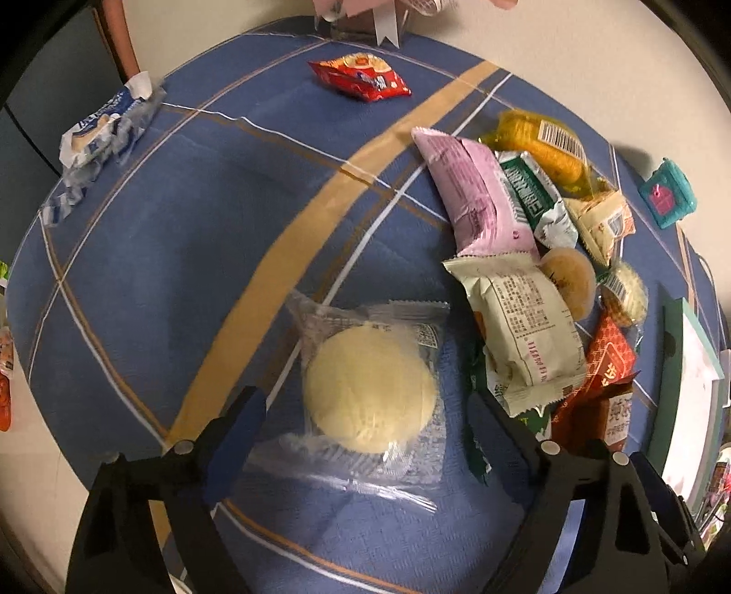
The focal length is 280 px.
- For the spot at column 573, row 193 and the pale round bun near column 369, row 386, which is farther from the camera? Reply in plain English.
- As for the spot at column 573, row 193 and the pale round bun near column 369, row 386, the farther away is the spot at column 573, row 193.
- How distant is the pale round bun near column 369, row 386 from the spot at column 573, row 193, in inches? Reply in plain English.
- The vector from the spot at column 573, row 193 to the pale round bun near column 369, row 386 has a length of 9.0 inches.
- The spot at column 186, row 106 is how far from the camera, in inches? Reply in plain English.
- The camera's distance to the spot at column 186, row 106 comes out to 7.7 inches.
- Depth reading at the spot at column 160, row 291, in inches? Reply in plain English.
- In this image, the depth of the spot at column 160, row 291 is roughly 5.6 inches.
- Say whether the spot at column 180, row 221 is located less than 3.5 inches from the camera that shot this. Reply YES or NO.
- NO
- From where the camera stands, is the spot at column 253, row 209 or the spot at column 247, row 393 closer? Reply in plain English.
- Between the spot at column 253, row 209 and the spot at column 247, row 393, the one that comes first in depth is the spot at column 247, row 393.
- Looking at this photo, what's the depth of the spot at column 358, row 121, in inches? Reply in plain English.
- The photo places the spot at column 358, row 121 at a depth of 7.6 inches.
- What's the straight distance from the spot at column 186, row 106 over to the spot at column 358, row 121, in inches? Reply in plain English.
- The estimated distance from the spot at column 358, row 121 to the spot at column 186, row 106 is 8.0 inches.
